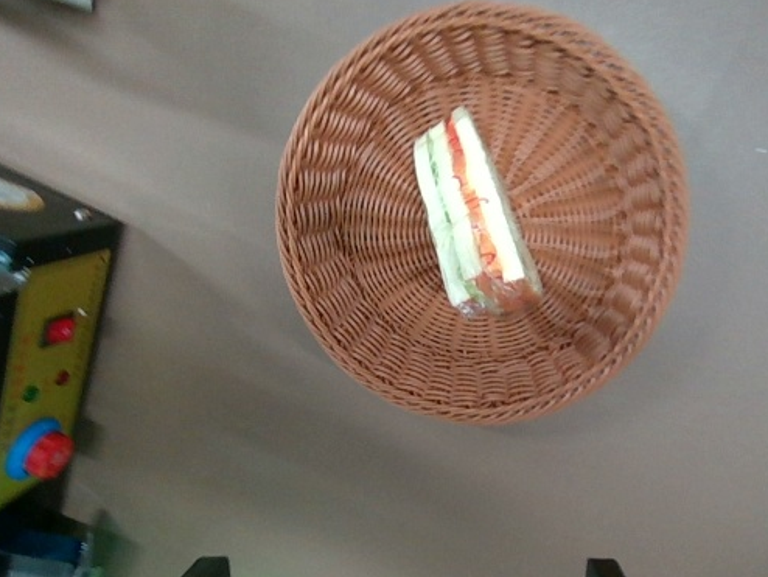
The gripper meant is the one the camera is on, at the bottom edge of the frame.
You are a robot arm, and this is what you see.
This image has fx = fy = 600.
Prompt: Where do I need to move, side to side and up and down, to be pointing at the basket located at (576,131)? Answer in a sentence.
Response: Aiming the tool tip at the basket located at (576,131) without moving forward requires 10.0 cm right and 18.0 cm up.

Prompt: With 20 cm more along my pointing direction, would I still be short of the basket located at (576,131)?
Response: Yes.

